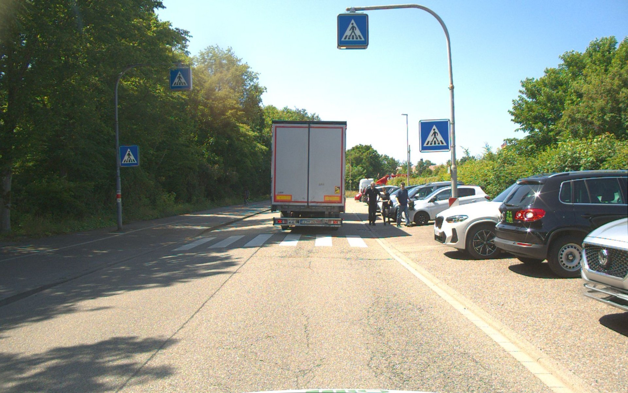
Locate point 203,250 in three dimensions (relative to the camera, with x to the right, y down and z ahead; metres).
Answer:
(-3.13, 1.46, 14.28)

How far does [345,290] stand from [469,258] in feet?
14.3

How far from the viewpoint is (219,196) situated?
4821cm

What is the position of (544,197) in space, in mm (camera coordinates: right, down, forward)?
(3738, 69, 8777)

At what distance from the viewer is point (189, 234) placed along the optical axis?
19889 mm

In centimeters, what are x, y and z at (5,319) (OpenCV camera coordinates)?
(-421, 162, 710)

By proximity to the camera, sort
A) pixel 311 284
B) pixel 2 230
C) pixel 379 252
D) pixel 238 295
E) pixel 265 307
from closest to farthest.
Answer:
pixel 265 307, pixel 238 295, pixel 311 284, pixel 379 252, pixel 2 230

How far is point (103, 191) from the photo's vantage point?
83.7 feet

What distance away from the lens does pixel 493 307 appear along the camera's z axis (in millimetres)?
6806

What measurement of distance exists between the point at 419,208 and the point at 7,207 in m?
15.0

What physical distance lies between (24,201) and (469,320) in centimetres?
1921

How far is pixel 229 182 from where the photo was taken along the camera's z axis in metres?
52.4

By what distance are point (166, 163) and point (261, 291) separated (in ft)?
111

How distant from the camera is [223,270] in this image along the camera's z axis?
10165mm

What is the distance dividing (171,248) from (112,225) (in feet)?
26.1

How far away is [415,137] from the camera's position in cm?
1419

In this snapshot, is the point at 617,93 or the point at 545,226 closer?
the point at 545,226

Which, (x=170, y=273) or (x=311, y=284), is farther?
(x=170, y=273)

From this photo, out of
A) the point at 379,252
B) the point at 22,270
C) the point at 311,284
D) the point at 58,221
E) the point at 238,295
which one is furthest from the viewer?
the point at 58,221

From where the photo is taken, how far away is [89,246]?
15.5 metres

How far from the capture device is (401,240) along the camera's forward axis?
16.1 metres

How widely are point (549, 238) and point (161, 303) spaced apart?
6110 millimetres

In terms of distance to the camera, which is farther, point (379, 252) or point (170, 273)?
point (379, 252)
